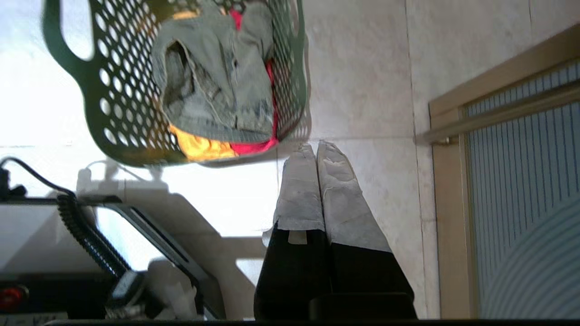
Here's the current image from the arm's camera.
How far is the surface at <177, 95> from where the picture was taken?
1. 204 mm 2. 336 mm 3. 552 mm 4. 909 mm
3

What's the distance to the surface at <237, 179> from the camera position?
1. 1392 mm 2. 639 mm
2

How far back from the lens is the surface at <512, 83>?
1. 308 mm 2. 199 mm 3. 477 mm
3

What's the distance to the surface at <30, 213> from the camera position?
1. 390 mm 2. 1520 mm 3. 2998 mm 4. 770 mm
1

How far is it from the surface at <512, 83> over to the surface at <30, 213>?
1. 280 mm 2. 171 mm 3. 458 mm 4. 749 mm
4

